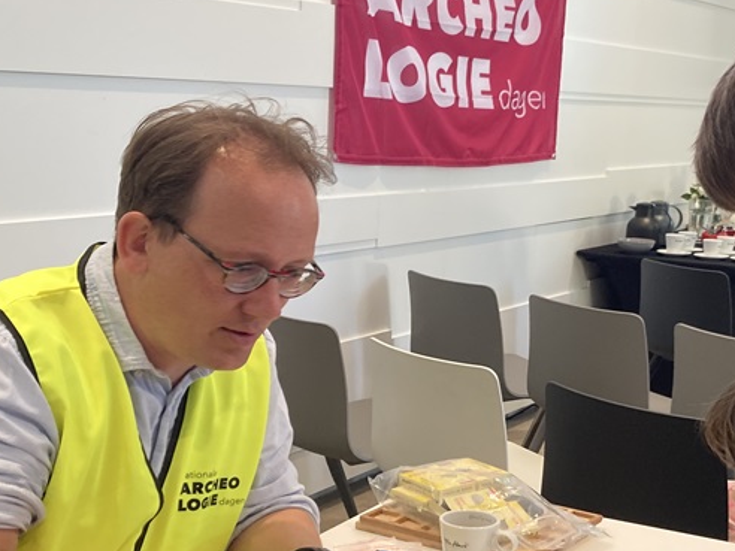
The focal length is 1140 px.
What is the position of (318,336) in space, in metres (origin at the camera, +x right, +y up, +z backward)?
(-0.13, -0.17, -3.14)

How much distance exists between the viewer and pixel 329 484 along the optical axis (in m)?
4.02

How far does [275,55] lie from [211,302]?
2.29 m

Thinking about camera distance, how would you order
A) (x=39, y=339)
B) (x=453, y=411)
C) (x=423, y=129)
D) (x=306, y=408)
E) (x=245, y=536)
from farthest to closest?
1. (x=423, y=129)
2. (x=306, y=408)
3. (x=453, y=411)
4. (x=245, y=536)
5. (x=39, y=339)

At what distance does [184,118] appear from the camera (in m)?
1.40

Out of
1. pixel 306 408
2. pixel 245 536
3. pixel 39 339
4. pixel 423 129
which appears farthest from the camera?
pixel 423 129

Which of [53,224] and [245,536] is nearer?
[245,536]

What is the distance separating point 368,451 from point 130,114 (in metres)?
1.12

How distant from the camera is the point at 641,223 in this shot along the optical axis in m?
5.44

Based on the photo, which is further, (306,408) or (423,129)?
(423,129)

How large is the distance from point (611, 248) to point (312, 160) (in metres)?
4.07

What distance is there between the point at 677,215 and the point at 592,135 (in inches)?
33.2

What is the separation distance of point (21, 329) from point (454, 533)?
0.61 metres

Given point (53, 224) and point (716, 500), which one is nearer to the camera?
point (716, 500)

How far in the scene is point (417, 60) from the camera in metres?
4.06

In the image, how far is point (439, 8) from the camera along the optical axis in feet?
13.5

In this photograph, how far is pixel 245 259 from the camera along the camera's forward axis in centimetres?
135

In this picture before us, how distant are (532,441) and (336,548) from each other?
2273mm

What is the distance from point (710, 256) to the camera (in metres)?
4.99

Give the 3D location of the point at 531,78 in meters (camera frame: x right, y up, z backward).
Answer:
(0.66, 0.79, -4.64)

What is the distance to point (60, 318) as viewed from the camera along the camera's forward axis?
1.34m

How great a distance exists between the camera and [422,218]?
421 cm

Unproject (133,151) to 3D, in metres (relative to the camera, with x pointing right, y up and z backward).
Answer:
(-0.28, 0.15, -1.44)
